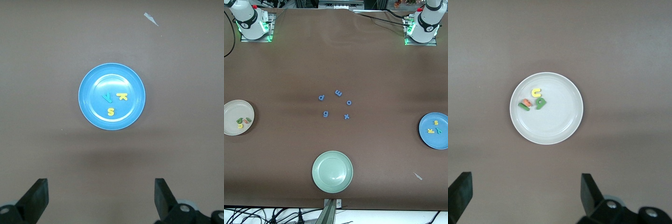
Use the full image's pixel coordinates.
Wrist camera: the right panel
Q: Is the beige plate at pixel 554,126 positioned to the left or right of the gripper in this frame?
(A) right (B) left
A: (A) right
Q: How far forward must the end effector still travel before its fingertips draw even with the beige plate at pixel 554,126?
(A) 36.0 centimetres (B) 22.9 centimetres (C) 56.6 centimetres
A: (A) 36.0 centimetres
